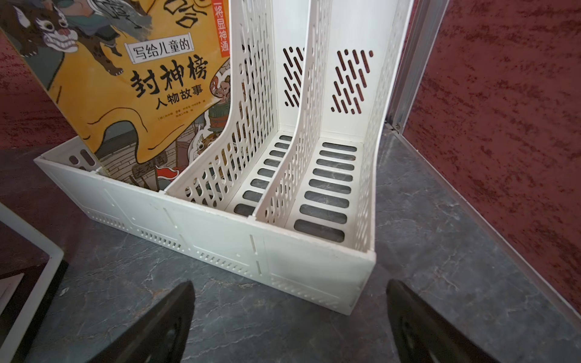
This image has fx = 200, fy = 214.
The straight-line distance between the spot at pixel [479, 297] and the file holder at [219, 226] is 23.8 cm.
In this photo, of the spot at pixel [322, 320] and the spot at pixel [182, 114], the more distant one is the spot at pixel [182, 114].
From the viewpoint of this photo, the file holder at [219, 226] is 15.7 cm away.
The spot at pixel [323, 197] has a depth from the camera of 27.3 cm.
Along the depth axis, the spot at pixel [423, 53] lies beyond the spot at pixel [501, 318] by 20.3 cm.
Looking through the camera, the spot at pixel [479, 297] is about 18.4 cm away.
